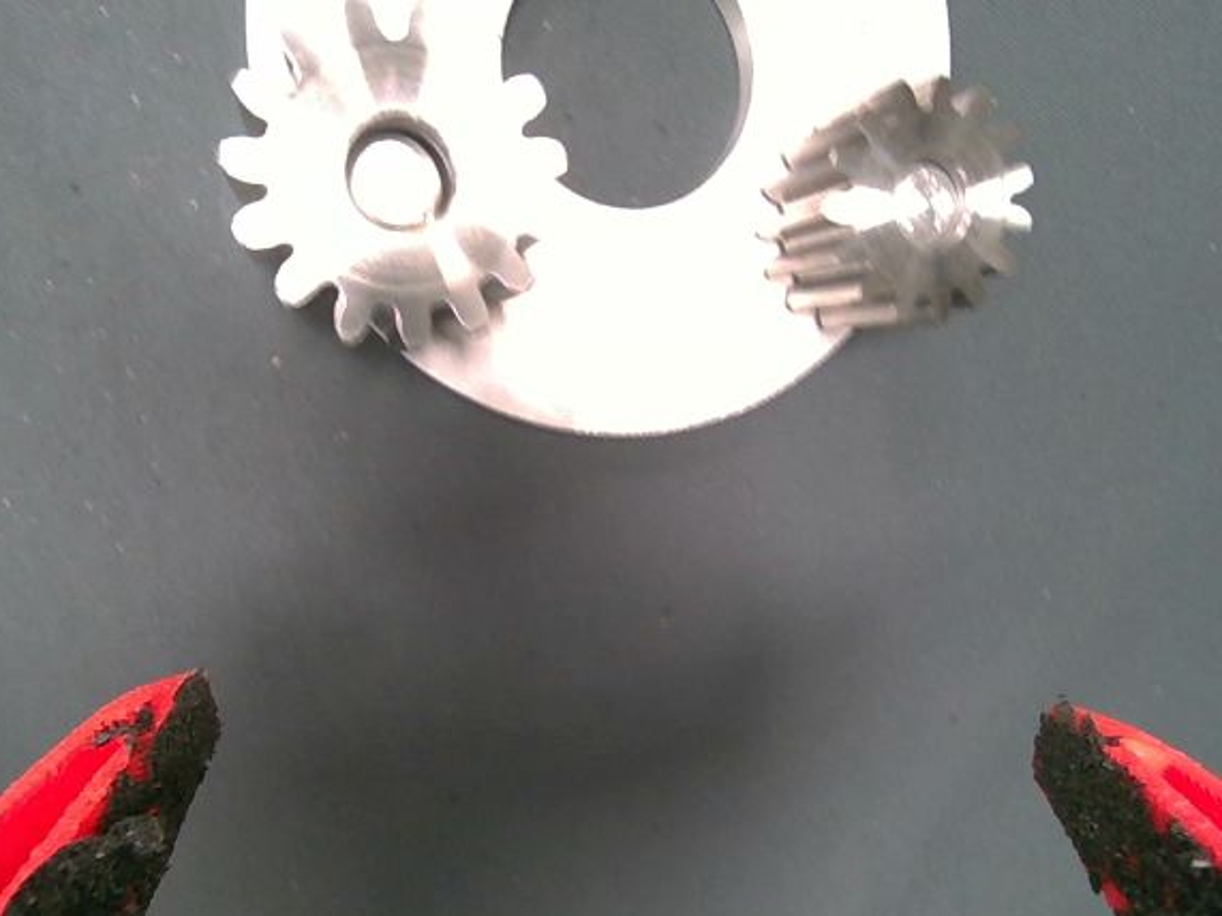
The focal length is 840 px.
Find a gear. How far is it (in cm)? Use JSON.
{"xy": [895, 204], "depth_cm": 13.8}
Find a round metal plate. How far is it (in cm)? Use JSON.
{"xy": [653, 330], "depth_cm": 16.6}
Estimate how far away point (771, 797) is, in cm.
20.3
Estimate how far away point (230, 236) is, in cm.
14.8
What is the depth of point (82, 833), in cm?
7.2
